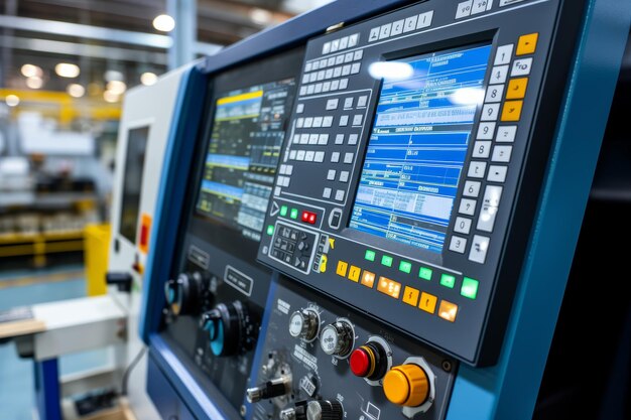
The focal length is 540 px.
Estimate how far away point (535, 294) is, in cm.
43.3
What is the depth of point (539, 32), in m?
0.419
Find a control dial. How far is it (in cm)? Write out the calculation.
Position in the image: (230, 328)
Opposite edges: (214, 308), (247, 351)
Apparent span = √((247 - 214)² + (351 - 308)²) = 54 px
True span ≈ 7.2 cm
Depth = focal length · true span / apparent span = 540 · 7.2 / 54 = 72.0 cm
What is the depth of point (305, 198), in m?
0.602
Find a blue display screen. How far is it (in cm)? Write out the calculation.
Position in the image: (419, 144)
Opposite edges: (391, 239), (448, 51)
Apparent span = √((448 - 391)² + (239 - 51)²) = 196 px
True span ≈ 18.5 cm
Depth = focal length · true span / apparent span = 540 · 18.5 / 196 = 51.0 cm
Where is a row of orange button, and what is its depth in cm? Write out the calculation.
Position in the image: (396, 291)
Opposite edges: (337, 267), (456, 314)
Apparent span = √((456 - 337)² + (314 - 267)²) = 128 px
True span ≈ 11.4 cm
Depth = focal length · true span / apparent span = 540 · 11.4 / 128 = 48.1 cm
